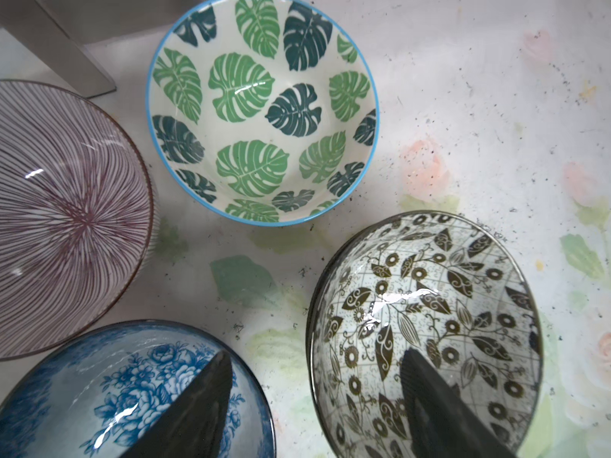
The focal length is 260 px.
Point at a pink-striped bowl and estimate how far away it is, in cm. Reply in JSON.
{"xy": [58, 220], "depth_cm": 15.2}
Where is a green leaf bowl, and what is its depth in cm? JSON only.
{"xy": [262, 99], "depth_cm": 18.3}
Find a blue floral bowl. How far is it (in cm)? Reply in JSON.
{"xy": [84, 404], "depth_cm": 13.6}
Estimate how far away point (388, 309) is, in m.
0.165
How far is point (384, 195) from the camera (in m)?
0.204
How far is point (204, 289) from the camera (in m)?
0.173
